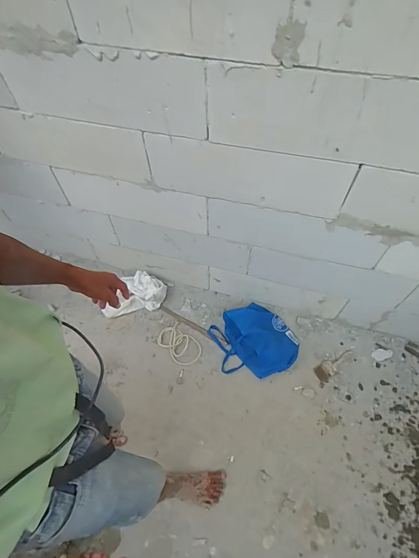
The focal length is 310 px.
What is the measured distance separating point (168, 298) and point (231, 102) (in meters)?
0.981

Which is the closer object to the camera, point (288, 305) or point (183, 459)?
point (183, 459)

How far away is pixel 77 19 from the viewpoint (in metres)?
0.702

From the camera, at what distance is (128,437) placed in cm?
118.4

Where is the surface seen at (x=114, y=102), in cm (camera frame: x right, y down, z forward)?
(-26.1, -48.3, 84.3)

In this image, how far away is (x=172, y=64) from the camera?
2.351 ft

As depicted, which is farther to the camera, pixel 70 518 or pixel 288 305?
pixel 288 305

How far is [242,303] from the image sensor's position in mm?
1514

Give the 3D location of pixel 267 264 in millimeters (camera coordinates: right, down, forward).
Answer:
(234, -58, 1246)

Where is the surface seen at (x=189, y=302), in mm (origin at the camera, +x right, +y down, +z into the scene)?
(-100, 114, 1515)

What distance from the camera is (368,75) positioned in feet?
2.040

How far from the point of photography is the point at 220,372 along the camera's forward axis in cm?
133.2

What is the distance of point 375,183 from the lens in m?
0.819

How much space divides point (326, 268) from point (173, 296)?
2.450 feet

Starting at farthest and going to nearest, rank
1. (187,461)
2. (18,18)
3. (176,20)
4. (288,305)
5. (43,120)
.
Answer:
1. (288,305)
2. (187,461)
3. (43,120)
4. (18,18)
5. (176,20)

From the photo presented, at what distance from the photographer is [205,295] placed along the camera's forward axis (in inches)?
60.30

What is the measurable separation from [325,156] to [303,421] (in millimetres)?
972

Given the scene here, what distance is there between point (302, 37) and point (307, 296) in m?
0.950

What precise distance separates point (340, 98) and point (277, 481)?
3.978 feet

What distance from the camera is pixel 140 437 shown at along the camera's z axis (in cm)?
118.9

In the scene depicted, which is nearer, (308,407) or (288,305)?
(308,407)

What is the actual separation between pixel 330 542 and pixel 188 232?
3.882 ft

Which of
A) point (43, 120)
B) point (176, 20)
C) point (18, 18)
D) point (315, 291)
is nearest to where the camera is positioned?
point (176, 20)
